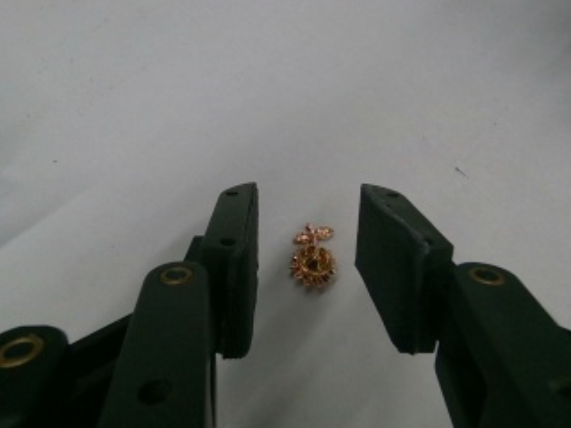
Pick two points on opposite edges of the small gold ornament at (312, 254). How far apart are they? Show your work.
True size ≈ 2.0 cm
Endpoints: (312, 227), (312, 288)
Size in the image = 288 − 227 = 61 px
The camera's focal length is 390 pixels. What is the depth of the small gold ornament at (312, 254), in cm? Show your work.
Depth = focal length × true size / size in the image = 390 × 2.0 / 61 = 12.8 cm
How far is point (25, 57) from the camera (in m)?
0.151
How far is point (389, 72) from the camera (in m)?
0.166
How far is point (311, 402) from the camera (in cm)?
10.8
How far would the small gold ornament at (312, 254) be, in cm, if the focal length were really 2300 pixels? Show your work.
Depth = focal length × true size / size in the image = 2300 × 2.0 / 61 = 75.4 cm
